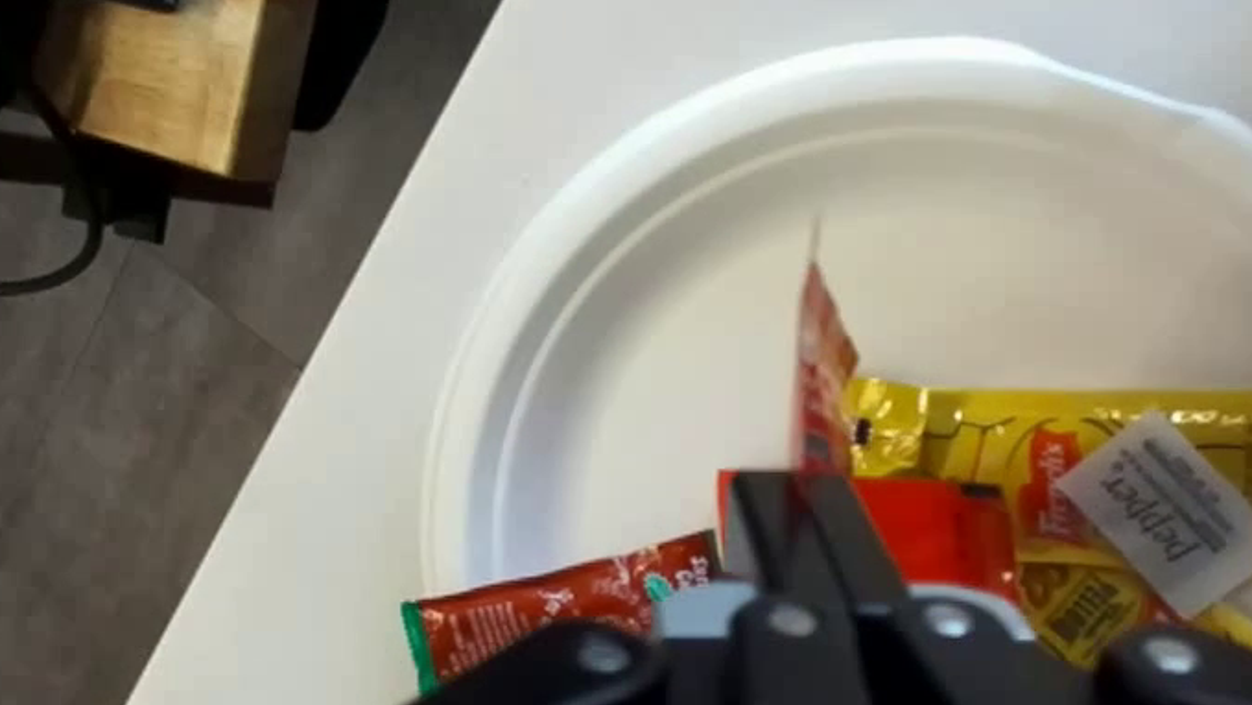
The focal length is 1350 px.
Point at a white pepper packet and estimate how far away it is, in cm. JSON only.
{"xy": [1169, 513], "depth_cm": 27.2}
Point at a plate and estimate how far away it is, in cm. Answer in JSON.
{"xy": [627, 281], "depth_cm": 31.0}
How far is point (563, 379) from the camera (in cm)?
32.0
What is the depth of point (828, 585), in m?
0.138
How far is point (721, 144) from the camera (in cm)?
28.8
